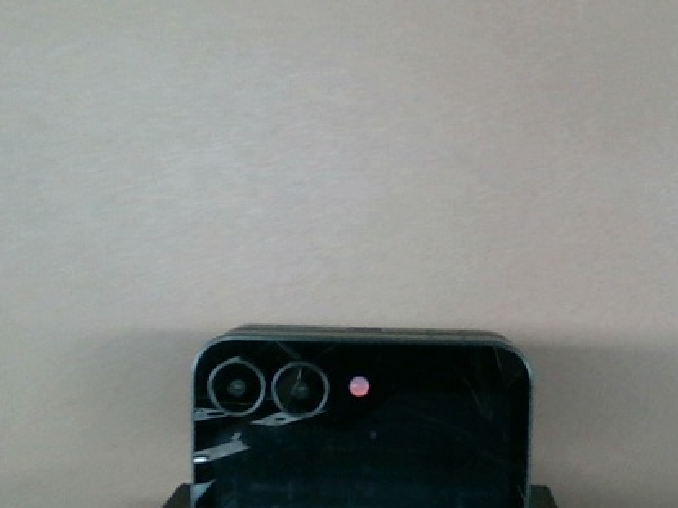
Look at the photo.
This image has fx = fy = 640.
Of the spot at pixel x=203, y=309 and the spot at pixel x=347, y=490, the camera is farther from the spot at pixel x=203, y=309.
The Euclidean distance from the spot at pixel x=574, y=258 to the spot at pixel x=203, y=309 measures 11.2cm.
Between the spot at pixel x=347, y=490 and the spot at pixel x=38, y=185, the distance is 12.8cm.
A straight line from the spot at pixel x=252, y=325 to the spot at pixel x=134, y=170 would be 6.0cm long.
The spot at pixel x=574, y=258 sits 18.5cm from the camera.
